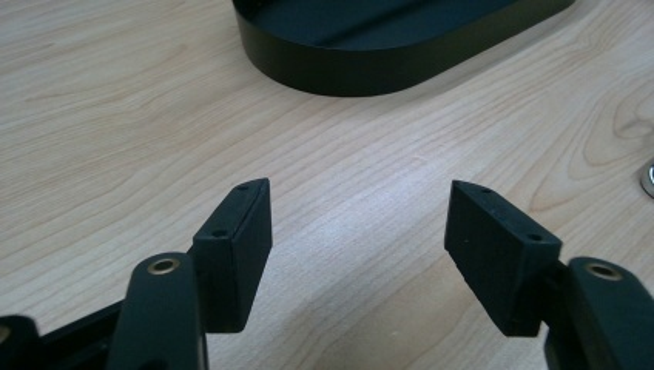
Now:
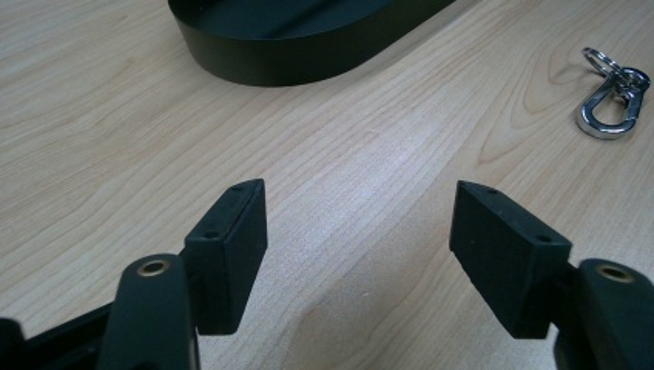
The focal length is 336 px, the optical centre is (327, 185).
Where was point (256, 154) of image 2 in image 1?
[298, 163]
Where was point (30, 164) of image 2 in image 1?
[73, 136]
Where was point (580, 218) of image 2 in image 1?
hidden
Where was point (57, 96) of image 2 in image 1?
[108, 72]
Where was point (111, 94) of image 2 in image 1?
[160, 78]
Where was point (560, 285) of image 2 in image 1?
on the gripper
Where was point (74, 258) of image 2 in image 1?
[103, 240]
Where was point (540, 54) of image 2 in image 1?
[606, 103]
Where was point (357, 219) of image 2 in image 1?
[394, 249]
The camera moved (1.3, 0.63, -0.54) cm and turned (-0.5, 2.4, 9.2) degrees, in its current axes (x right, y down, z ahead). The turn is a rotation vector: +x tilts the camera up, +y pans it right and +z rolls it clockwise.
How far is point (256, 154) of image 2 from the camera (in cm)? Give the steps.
In image 1: (298, 163)
Lens distortion: small
Without the rotation = (298, 163) rotated by (0.5, -2.4, -9.2) degrees = (280, 166)
Disparity in x = 280 − 256 = 24 px
Pixels from centre = 280 − 327 = -47 px
Depth = (focal length × move right − pixels from centre × move ahead) / disparity = (336 × 1.3 − (-47) × (-0.54)) / 24 = (436.8 − 25.38) / 24 = 411.42 / 24 = 17.1 cm
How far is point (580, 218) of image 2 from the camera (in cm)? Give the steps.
In image 1: hidden, so can't triangulate
Depth ≈ 13.8 cm
